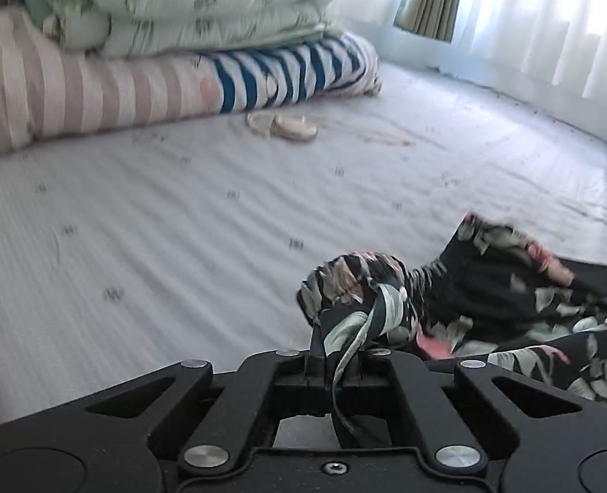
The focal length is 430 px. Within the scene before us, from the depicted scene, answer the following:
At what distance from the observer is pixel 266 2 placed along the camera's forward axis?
518 millimetres

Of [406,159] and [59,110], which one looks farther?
[406,159]

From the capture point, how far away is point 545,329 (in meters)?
0.27

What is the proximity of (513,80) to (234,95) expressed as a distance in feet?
4.50

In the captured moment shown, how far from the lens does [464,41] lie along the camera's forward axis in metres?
1.53

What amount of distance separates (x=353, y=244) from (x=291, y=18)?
45.5 centimetres

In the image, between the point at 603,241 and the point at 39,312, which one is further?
the point at 603,241

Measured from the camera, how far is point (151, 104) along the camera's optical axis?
48.4 cm

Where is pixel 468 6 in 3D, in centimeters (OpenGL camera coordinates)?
(65.5, 97.6, -145.2)

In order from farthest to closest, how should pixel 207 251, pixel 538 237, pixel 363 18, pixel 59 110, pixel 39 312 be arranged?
1. pixel 363 18
2. pixel 538 237
3. pixel 59 110
4. pixel 207 251
5. pixel 39 312

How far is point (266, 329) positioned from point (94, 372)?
107 millimetres

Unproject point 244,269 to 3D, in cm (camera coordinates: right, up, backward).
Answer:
(-4.2, -1.7, -30.7)

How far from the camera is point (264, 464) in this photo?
0.197ft

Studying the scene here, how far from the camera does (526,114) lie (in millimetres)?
1293

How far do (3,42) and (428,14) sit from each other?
4.939 ft

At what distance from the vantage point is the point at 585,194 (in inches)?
26.31

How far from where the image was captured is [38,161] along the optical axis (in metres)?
0.38

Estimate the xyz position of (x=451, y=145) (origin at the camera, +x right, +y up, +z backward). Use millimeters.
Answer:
(261, 179, -715)

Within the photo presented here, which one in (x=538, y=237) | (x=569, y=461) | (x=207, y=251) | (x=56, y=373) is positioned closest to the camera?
(x=569, y=461)

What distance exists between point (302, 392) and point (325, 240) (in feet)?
0.88

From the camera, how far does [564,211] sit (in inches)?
22.10

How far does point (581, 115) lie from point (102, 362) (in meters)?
1.71
